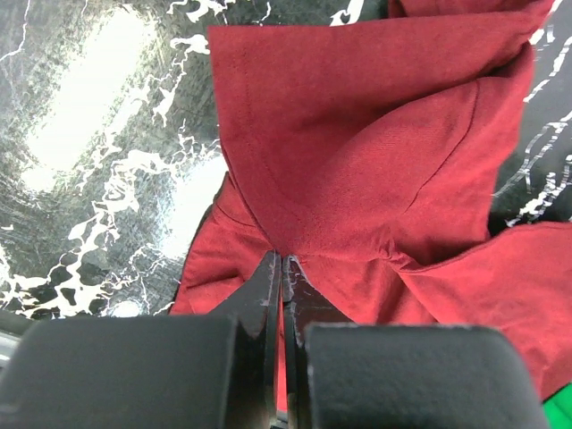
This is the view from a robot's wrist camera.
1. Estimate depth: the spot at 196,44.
About 20.0 cm
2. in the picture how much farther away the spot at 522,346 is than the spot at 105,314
About 12.3 cm
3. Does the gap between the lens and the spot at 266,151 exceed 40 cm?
No
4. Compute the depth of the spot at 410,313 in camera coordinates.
About 30.2 cm
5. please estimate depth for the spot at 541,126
About 27.5 cm
